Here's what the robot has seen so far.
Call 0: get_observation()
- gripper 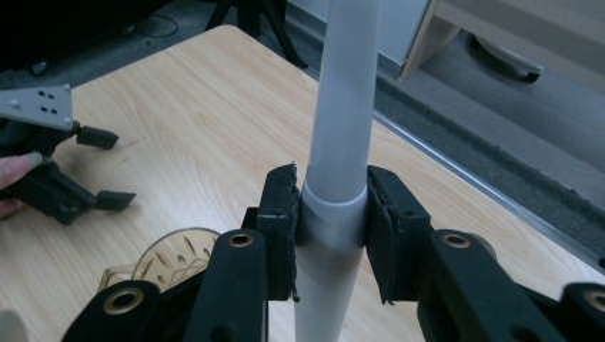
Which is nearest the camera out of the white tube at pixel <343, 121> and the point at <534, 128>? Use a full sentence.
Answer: Of the white tube at pixel <343, 121> and the point at <534, 128>, nearest the camera position is the white tube at pixel <343, 121>.
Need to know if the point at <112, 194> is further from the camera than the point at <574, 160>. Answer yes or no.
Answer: No
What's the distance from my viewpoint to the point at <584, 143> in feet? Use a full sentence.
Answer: The camera sees the point at <584, 143> at a depth of 4.3 ft.
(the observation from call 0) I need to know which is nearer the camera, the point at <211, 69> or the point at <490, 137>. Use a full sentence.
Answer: When the point at <211, 69> and the point at <490, 137> are compared by distance to the camera, the closer is the point at <211, 69>.
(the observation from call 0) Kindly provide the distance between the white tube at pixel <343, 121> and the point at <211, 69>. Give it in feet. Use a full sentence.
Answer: Measured in 3D, the distance from the white tube at pixel <343, 121> to the point at <211, 69> is 1.6 ft.
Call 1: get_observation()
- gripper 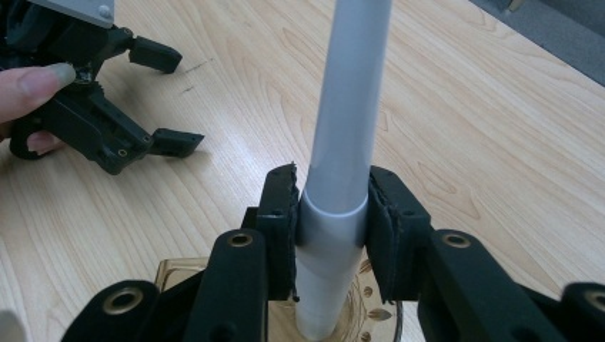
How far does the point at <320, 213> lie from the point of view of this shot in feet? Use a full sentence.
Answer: The camera is separated from the point at <320, 213> by 0.3 ft.
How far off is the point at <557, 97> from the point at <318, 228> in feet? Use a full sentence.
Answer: The distance of the point at <318, 228> from the point at <557, 97> is about 1.0 ft.
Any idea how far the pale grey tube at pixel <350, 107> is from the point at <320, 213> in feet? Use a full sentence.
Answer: The pale grey tube at pixel <350, 107> and the point at <320, 213> are 0.1 ft apart.
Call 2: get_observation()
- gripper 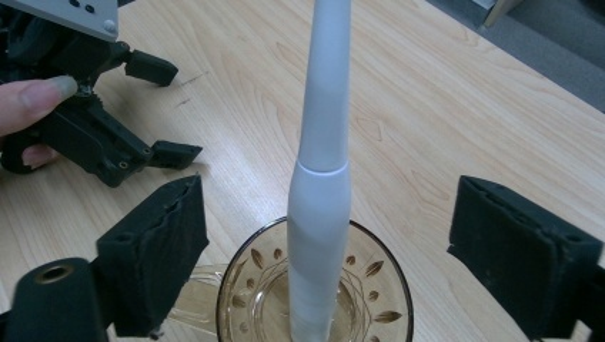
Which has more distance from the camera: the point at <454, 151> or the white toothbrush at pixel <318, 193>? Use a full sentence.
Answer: Of the white toothbrush at pixel <318, 193> and the point at <454, 151>, the more distant from the viewpoint is the point at <454, 151>.
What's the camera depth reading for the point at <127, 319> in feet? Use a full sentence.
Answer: Looking through the camera, the point at <127, 319> is about 0.2 ft away.
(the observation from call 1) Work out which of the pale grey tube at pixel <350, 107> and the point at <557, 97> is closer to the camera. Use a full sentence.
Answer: Between the pale grey tube at pixel <350, 107> and the point at <557, 97>, the one closer to the camera is the pale grey tube at pixel <350, 107>.
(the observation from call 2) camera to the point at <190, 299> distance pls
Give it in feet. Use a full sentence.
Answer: Looking through the camera, the point at <190, 299> is about 0.7 ft away.
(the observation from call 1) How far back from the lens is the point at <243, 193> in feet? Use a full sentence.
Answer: Measured from the camera, the point at <243, 193> is 0.8 ft away.
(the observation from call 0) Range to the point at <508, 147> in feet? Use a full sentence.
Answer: The camera sees the point at <508, 147> at a depth of 4.2 ft.
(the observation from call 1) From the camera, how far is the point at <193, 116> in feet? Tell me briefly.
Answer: The point at <193, 116> sits 0.9 ft from the camera.
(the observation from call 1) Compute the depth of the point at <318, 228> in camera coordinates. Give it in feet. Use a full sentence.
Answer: From where the picture was taken, the point at <318, 228> is about 0.3 ft away.
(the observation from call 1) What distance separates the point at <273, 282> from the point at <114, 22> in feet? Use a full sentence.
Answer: Between the point at <273, 282> and the point at <114, 22>, the distance is 1.2 ft.
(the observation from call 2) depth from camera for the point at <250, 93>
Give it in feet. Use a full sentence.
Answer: The distance from the camera to the point at <250, 93> is 1.0 ft.
